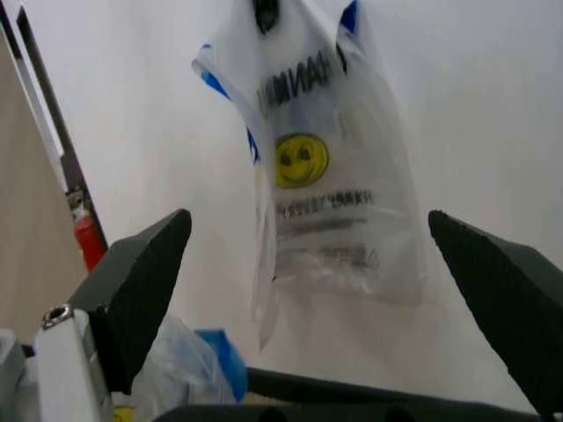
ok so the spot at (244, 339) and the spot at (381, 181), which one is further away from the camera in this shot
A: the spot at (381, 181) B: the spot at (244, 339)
B

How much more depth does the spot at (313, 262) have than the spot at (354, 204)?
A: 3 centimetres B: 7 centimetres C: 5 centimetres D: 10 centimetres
B

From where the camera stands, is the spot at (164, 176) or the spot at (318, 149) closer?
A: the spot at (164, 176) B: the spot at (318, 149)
B

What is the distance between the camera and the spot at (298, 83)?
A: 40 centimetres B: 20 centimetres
A

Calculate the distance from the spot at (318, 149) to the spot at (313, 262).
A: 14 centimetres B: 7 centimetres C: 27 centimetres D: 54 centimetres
A

